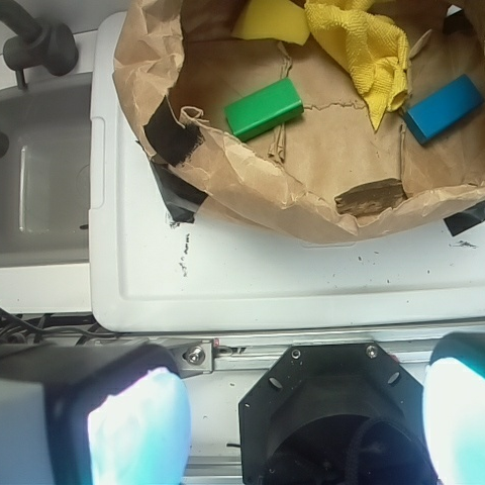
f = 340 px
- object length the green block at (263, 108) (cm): 6.1
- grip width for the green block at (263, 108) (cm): 3.3
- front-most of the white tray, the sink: white tray
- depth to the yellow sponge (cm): 25.5
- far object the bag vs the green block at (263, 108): green block
